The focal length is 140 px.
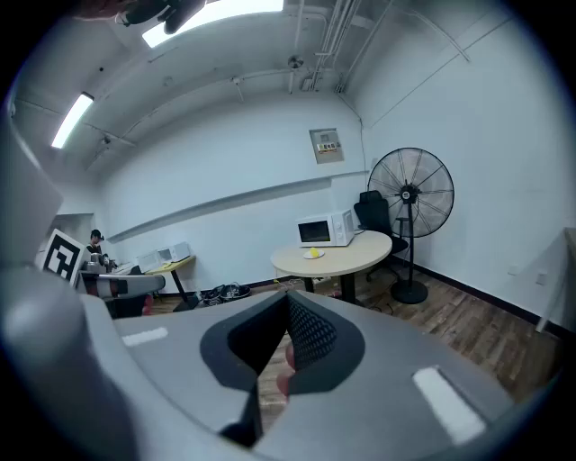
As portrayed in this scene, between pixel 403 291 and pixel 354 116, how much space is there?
2671 millimetres

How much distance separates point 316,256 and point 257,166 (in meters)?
1.518

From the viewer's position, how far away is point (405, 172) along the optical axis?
2.983ft

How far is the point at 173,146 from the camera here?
5.450 feet

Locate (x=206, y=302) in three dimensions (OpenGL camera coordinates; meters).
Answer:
(-1.231, -1.156, -1.715)

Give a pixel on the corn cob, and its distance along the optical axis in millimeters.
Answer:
[313, 252], 928 millimeters

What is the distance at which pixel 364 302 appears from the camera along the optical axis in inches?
51.08

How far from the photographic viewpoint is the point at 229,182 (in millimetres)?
1793

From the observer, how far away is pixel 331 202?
2065 millimetres

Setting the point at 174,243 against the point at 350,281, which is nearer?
the point at 350,281

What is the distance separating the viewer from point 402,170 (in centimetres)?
92.3

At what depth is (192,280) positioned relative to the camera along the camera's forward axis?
6.672 feet

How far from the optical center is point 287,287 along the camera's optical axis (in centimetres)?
194.1

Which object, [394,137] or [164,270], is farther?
[164,270]

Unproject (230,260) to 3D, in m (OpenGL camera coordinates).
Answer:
(-0.917, -0.548, -2.048)

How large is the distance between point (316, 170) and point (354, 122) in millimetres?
1156

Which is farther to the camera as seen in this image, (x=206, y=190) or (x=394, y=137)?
(x=206, y=190)

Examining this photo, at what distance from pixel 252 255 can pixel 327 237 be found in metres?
1.388
